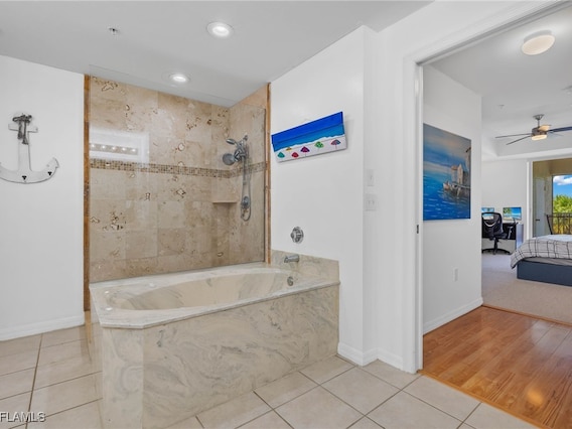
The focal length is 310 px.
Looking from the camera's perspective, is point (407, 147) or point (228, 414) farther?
point (407, 147)

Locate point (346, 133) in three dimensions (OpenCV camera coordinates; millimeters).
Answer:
(436, -574, 2156)

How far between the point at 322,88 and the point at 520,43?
5.19 feet

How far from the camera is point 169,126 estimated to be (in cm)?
300

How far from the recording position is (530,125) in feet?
15.6

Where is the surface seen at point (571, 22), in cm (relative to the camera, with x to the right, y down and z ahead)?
(199, -133, 205)

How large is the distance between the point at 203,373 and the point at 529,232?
7.55m

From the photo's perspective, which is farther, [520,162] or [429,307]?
[520,162]

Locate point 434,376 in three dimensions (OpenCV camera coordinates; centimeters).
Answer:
(95, 103, 192)

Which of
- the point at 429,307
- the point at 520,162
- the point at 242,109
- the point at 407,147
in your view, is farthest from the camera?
the point at 520,162

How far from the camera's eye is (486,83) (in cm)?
302

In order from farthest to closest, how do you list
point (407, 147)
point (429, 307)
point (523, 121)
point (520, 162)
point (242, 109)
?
point (520, 162) > point (523, 121) > point (242, 109) > point (429, 307) > point (407, 147)

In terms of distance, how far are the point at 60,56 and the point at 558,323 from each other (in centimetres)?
489

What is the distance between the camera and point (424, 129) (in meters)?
2.53

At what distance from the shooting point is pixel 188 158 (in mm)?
3119

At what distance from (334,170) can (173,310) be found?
4.64 ft

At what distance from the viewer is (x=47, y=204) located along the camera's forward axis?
276 cm

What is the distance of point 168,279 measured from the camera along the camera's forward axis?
2414mm

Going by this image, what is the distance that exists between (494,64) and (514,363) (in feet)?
8.07

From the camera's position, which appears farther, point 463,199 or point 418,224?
point 463,199

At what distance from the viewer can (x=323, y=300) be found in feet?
7.16

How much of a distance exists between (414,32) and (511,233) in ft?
21.4

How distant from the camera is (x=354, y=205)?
82.9 inches
